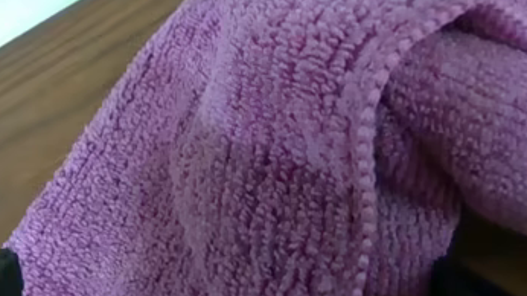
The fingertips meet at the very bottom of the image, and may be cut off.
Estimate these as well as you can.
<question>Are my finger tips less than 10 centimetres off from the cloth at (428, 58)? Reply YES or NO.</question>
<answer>YES.</answer>
